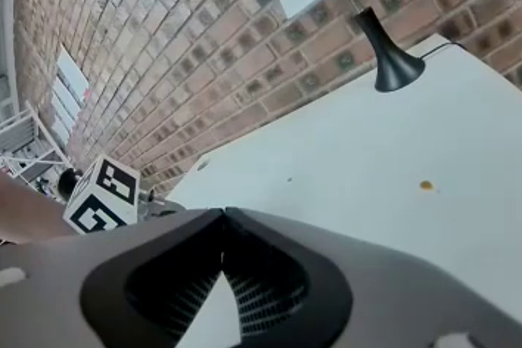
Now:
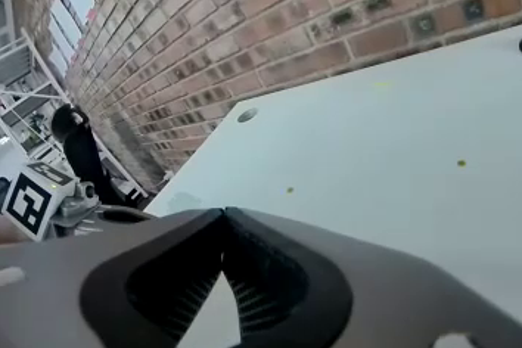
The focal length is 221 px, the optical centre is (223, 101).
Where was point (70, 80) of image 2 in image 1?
[71, 147]
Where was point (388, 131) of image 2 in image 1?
[266, 165]
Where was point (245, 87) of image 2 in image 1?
[205, 143]
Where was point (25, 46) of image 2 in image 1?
[30, 117]
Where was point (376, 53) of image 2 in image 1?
[283, 107]
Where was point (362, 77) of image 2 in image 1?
[278, 124]
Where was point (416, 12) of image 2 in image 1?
[301, 74]
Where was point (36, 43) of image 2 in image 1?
[39, 114]
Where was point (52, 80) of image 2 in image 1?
[55, 147]
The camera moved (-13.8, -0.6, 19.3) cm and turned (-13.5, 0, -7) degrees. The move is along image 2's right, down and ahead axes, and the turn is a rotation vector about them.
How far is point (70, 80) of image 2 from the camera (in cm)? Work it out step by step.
Match in image 1: (71, 147)
Lens distortion: too large to triangulate
Depth by eye ≈ 157.9 cm
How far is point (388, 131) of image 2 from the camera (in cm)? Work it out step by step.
Match in image 1: (266, 165)
Lens distortion: too large to triangulate
Depth by eye ≈ 24.6 cm
